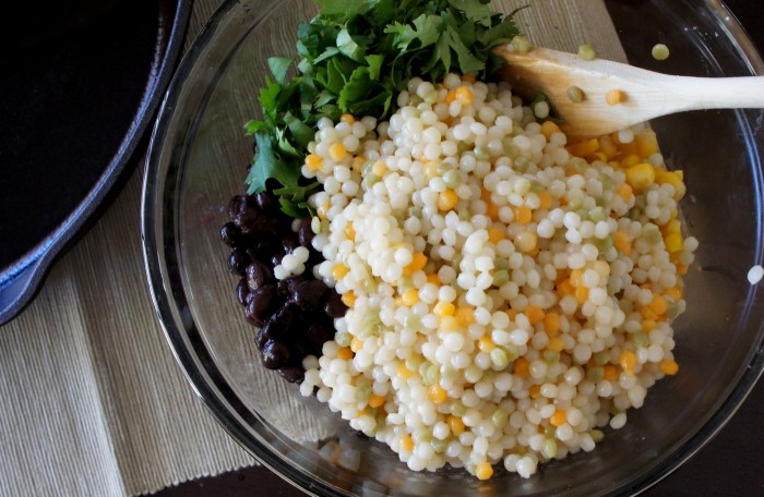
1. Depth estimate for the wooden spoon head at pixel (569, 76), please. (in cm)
About 48.1 centimeters from the camera.
